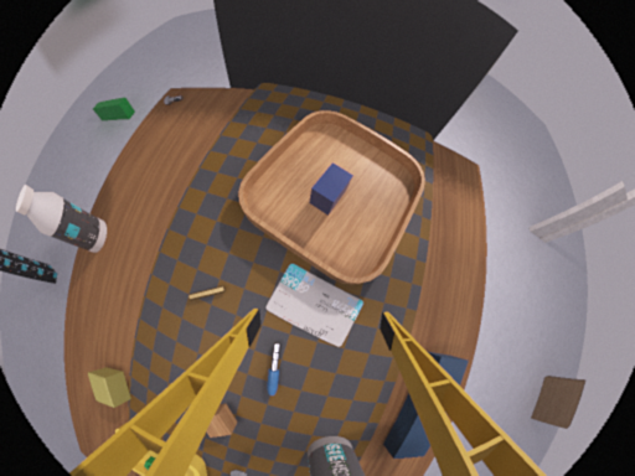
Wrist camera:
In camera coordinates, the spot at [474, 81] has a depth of 29.5 cm.
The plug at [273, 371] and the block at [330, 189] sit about 18.7 cm from each other.
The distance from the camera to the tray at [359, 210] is 23.7 cm.
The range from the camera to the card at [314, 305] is 20.6 cm.
